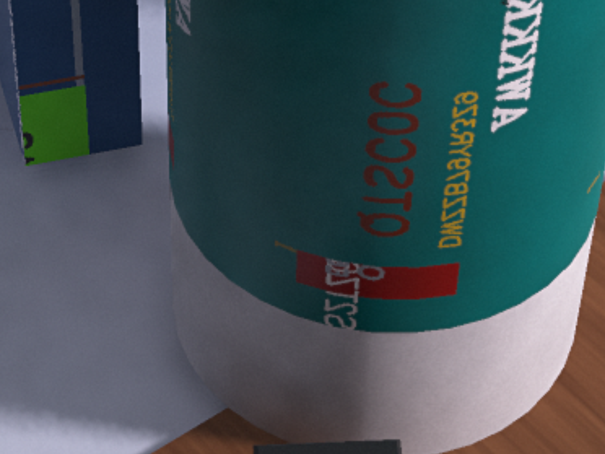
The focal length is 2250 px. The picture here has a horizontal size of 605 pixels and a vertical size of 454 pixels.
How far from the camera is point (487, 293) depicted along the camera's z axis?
429 millimetres

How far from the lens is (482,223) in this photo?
0.413 meters

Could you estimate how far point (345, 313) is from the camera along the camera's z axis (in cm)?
42.8

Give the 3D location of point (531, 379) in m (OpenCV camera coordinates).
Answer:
(0.047, 0.031, 0.462)

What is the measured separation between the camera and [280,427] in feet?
1.512

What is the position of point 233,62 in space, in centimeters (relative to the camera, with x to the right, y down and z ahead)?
(-1.2, -2.9, 39.7)

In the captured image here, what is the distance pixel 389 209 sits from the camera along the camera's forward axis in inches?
15.99

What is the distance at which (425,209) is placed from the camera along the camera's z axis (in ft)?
1.333

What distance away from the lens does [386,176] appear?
400 mm

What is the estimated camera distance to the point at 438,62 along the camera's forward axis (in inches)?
14.96

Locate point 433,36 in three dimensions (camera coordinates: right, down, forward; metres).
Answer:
(0.022, -0.032, 0.376)

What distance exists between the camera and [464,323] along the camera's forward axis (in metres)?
0.433

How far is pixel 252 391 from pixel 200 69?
8.0 centimetres
